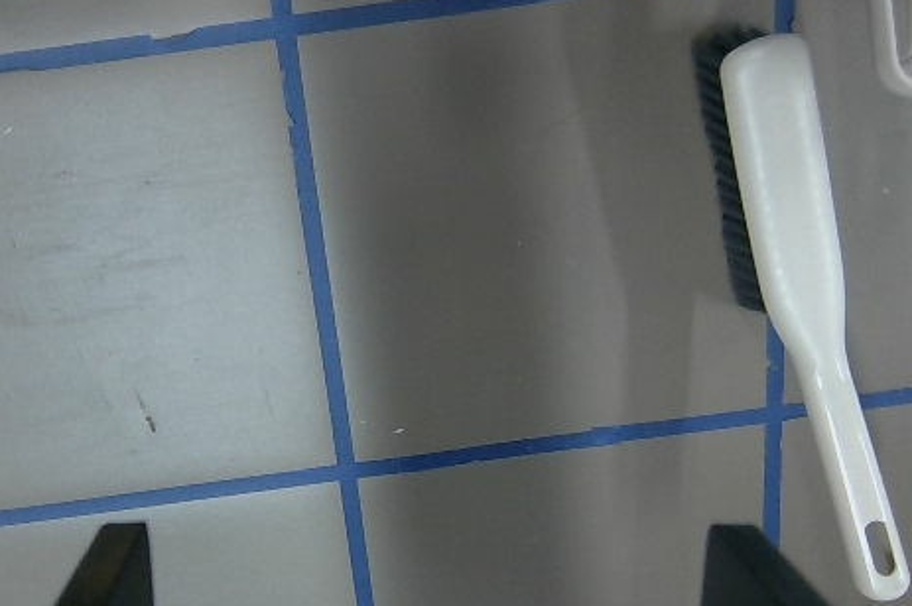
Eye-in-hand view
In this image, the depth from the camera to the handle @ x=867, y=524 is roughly 44.3 cm.
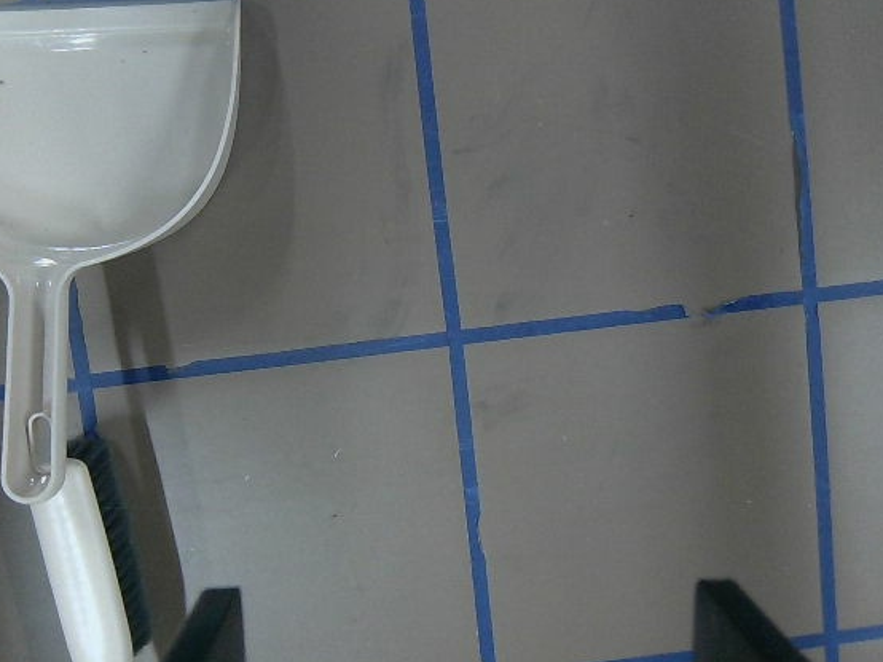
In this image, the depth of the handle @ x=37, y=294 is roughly 41.2 cm.
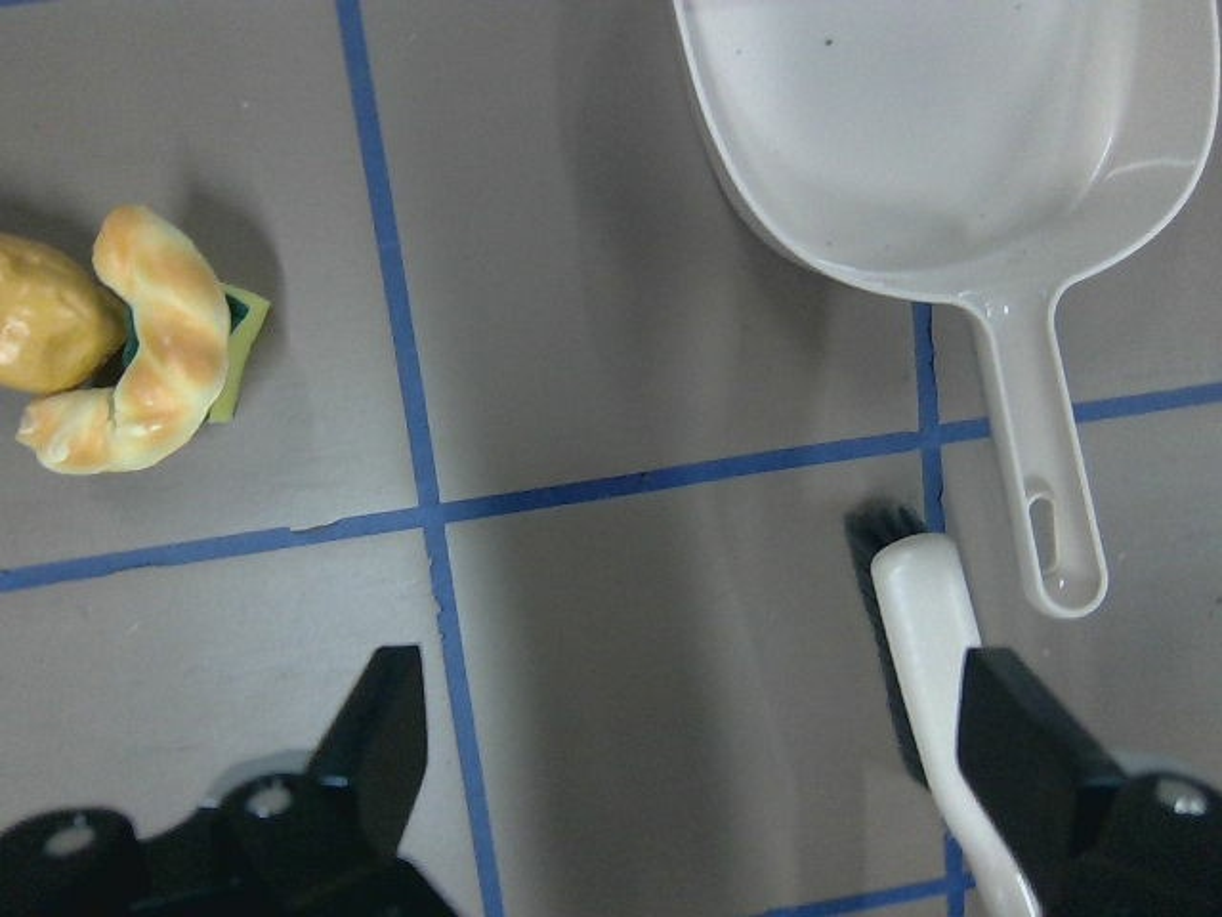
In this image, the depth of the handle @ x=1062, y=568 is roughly 35.3 cm.
